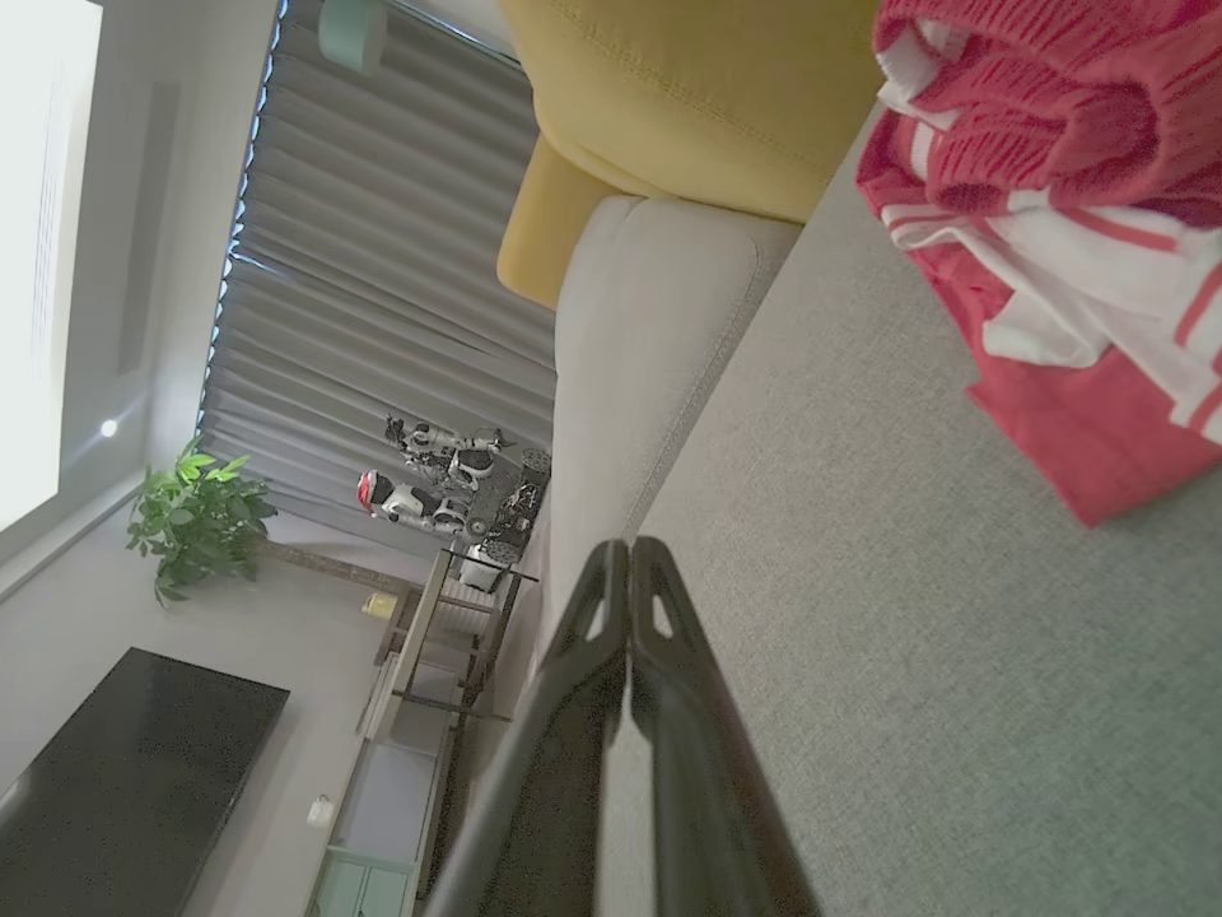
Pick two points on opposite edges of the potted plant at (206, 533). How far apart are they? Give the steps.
True size ≈ 65.1 cm
Endpoints: (172, 468), (229, 575)
Size in the image = sqrt((229 - 172)^2 + (575 - 468)^2) = 121 px
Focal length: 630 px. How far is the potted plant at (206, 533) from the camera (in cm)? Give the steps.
Depth = focal length * true size / size in the image = 630 * 65.1 / 121 = 339.0 cm
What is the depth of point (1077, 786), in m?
0.141
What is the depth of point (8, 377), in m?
2.638
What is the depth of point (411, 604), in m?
3.363
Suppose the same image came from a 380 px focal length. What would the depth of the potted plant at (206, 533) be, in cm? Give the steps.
Depth = focal length * true size / size in the image = 380 * 65.1 / 121 = 204.4 cm
